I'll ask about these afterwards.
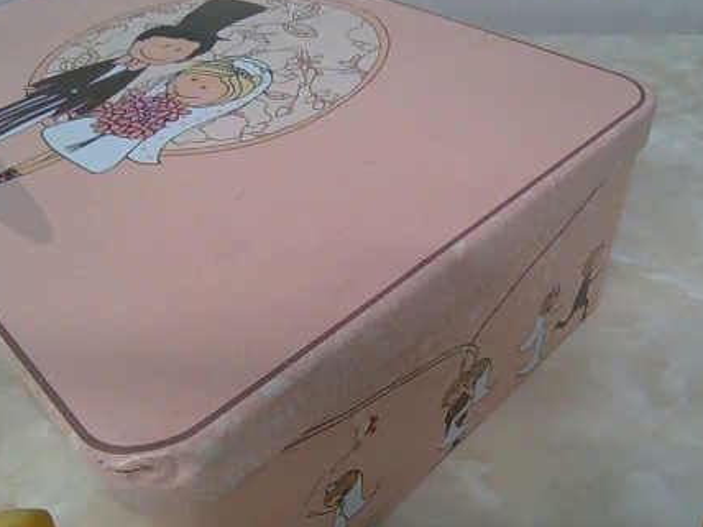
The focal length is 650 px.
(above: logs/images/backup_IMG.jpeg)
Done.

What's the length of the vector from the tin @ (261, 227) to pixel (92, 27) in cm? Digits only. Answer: 14.6
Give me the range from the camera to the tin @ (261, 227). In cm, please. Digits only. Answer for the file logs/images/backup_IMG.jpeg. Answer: 15.2
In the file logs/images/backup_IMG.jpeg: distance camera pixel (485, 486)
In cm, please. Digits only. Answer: 18.8
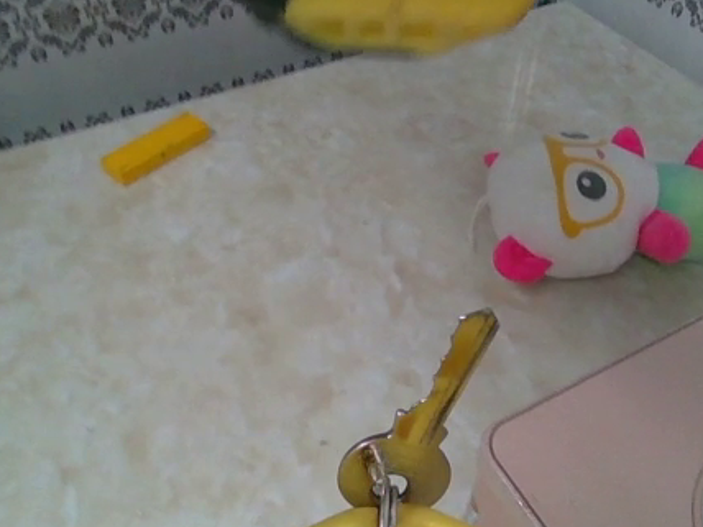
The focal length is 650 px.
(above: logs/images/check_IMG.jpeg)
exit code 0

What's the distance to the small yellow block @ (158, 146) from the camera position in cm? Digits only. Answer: 55.3
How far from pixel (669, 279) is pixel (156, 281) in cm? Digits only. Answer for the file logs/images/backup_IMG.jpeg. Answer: 19.7
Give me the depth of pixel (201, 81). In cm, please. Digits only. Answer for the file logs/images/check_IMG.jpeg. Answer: 69.4
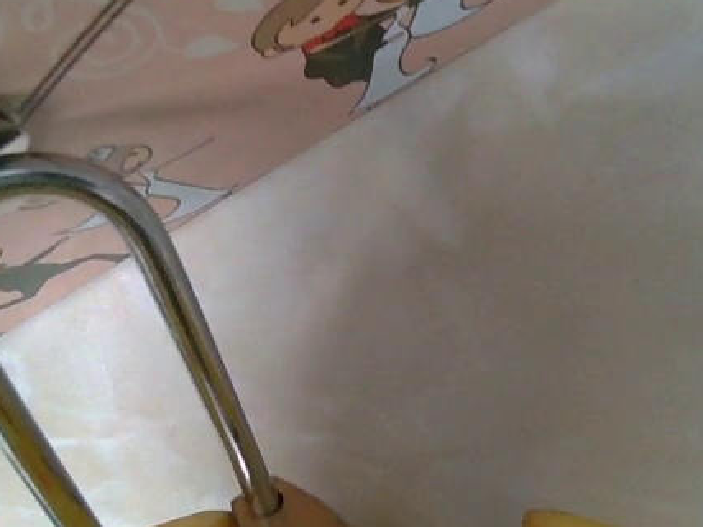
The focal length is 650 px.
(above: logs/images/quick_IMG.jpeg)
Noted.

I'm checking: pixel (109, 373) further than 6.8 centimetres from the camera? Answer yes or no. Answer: yes
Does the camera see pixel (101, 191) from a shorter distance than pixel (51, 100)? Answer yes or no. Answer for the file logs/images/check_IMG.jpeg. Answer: yes
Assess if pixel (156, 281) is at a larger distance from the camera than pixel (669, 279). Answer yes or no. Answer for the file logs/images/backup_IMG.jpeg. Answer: no
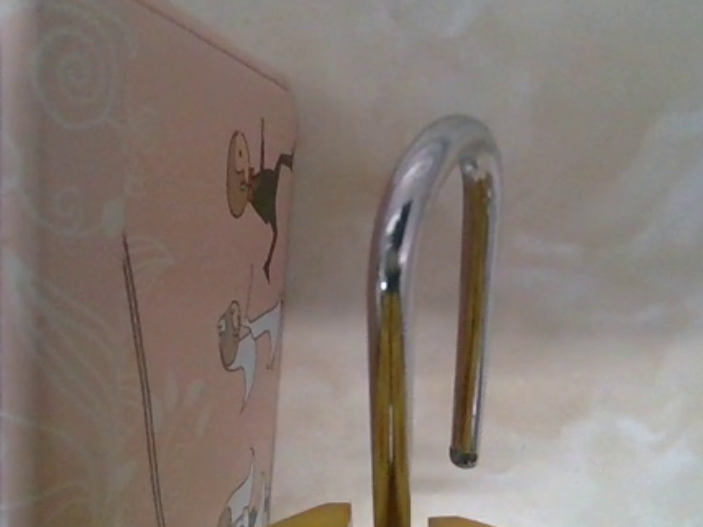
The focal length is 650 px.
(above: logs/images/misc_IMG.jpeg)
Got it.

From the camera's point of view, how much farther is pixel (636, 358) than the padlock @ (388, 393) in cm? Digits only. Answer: 4.5
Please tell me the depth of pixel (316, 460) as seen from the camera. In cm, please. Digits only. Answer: 13.8
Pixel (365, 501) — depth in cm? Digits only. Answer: 13.7
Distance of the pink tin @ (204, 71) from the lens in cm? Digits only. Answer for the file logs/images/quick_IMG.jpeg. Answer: 7.0
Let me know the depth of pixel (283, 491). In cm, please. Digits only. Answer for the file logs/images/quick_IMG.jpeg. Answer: 9.8
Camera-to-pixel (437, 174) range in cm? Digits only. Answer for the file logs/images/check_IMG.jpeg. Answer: 54.7
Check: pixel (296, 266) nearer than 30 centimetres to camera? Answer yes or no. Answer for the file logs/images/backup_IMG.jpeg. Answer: yes
